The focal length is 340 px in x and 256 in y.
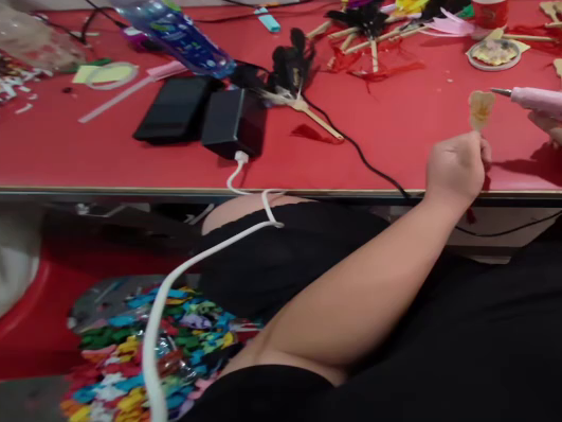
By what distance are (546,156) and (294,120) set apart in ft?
1.275

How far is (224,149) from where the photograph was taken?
1.889ft

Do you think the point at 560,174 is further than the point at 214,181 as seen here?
No

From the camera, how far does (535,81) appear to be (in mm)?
419

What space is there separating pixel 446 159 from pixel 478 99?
0.090 metres

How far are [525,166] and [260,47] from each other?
1.922 feet

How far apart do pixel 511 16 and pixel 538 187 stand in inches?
18.03

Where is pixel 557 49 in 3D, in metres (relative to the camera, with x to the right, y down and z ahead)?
(0.392, -0.351, 0.423)

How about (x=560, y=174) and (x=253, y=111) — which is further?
(x=253, y=111)

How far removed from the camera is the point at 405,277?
342 millimetres

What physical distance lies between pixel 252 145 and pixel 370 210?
0.205 meters

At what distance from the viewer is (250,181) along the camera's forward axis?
1.909 feet

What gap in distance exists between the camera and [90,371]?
1016mm

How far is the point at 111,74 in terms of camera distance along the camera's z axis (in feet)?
2.824

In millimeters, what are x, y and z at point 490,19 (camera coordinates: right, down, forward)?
(302, -425, 488)

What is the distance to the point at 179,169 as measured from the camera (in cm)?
65.4

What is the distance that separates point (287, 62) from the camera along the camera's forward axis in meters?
0.649

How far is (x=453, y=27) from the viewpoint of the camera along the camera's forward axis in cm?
53.3

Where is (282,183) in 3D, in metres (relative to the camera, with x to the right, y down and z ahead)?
(0.001, -0.049, 0.554)

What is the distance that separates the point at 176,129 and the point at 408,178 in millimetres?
374
